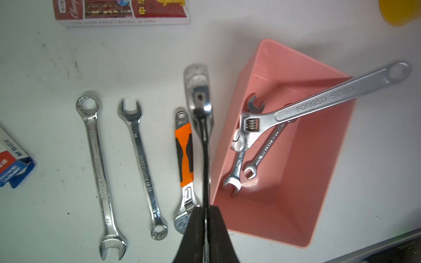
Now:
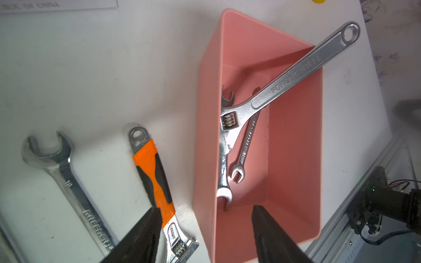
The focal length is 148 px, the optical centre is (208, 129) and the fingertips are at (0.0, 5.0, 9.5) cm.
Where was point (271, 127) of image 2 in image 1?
[294, 142]
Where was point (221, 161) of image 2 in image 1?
[238, 156]
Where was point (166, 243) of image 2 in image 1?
[182, 199]
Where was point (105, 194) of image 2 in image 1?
[153, 149]
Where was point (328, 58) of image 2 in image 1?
[363, 91]
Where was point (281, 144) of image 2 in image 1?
[298, 160]
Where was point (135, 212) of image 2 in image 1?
[167, 169]
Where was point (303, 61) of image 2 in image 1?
[335, 89]
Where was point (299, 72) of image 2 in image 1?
[329, 98]
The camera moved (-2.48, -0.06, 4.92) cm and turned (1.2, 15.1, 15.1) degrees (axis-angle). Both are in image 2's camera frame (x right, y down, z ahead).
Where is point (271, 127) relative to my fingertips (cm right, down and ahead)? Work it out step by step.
In image 1: (294, 142)
Lens distortion: small
Without the rotation = (294, 142) rotated by (-1.2, -15.1, -15.1) degrees = (249, 128)
Disparity in x = 249 − 271 = -22 px
Pixels from centre = 249 − 208 = 41 px
Depth = (focal length × move right − pixels from centre × move ahead) ÷ disparity = (148 × (-2.48) − 41 × 4.92) ÷ (-22) = (-367.04 − 201.72) ÷ (-22) = -568.76 ÷ (-22) = 25.9 cm
Right of the camera = (x − centre x) × depth ÷ focal length = (271 − 208) × 25.9 ÷ 148 = 11.0 cm
Down from the camera = (y − centre y) × depth ÷ focal length = (127 − 129) × 25.9 ÷ 148 = -0.3 cm
From the fingertips = (right, down, depth) − fingertips = (11.0, -0.3, 25.9) − (0.0, 5.0, 9.5) = (11.0, -5.3, 16.4) cm
Between the fingers? no
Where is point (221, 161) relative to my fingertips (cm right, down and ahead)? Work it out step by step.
In image 1: (238, 156)
Lens distortion: small
Without the rotation = (238, 156) rotated by (-1.2, -15.1, -15.1) degrees = (205, 155)
Disparity in x = 205 − 221 = -16 px
Pixels from centre = 205 − 208 = -3 px
Depth = (focal length × move right − pixels from centre × move ahead) ÷ disparity = (148 × (-2.48) − (-3) × 4.92) ÷ (-16) = (-367.04 − (-14.76)) ÷ (-16) = -352.28 ÷ (-16) = 22.0 cm
Right of the camera ≈ 1.9 cm
Down from the camera ≈ 4.4 cm
From the fingertips = (right, down, depth) − fingertips = (1.9, 4.4, 22.0) − (0.0, 5.0, 9.5) = (1.9, -0.6, 12.5) cm
Between the fingers? no
